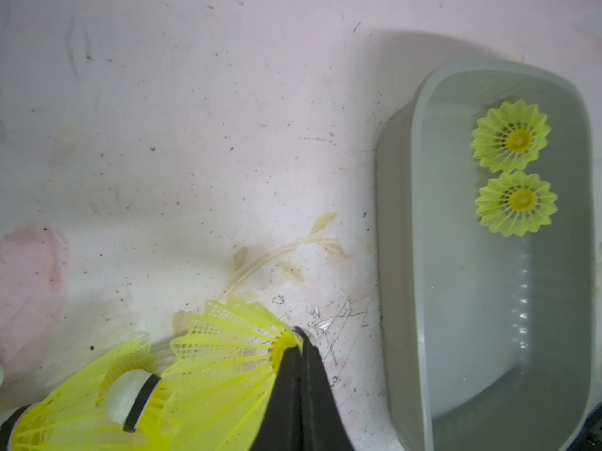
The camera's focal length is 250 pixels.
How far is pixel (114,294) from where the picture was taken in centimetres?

16.1 centimeters, roughly.

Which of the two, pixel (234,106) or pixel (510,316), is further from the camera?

The more distant is pixel (510,316).

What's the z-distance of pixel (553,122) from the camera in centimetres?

The depth is 27.6 centimeters.

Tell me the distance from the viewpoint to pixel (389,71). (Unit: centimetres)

It's roughly 23.5 centimeters from the lens.

